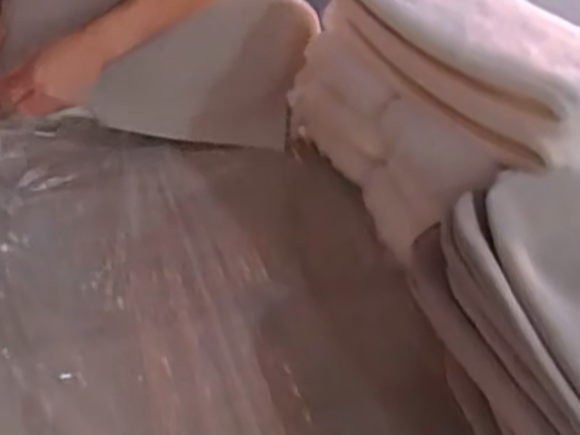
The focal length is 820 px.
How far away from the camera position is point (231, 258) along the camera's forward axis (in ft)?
3.273

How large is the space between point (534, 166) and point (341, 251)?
0.899 feet

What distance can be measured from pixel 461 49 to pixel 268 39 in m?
0.344

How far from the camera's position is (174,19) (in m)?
1.126

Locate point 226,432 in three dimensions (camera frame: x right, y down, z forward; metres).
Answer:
(-0.058, 0.197, 0.769)

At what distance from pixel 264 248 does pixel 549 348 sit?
0.447 meters

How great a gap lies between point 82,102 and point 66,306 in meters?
0.362

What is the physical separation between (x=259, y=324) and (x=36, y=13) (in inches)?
23.20

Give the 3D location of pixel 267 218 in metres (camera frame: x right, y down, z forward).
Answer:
(-0.029, 0.001, 1.037)

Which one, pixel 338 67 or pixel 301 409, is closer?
pixel 301 409

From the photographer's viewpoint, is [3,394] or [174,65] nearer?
[3,394]

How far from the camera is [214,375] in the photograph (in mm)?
817

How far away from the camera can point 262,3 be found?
113.0 cm

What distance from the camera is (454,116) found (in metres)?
0.912

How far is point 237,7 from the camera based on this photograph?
3.674 ft

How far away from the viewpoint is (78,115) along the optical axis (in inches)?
44.32

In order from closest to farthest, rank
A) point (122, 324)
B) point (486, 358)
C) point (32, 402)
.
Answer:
point (486, 358)
point (32, 402)
point (122, 324)

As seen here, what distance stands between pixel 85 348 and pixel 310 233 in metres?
0.312

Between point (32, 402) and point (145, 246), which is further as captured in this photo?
point (145, 246)

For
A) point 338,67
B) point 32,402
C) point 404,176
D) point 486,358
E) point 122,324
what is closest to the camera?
point 486,358

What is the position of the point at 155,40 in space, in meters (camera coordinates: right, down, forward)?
(-0.185, -0.243, 1.121)

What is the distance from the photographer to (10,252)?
954mm

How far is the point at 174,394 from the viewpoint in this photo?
797 mm
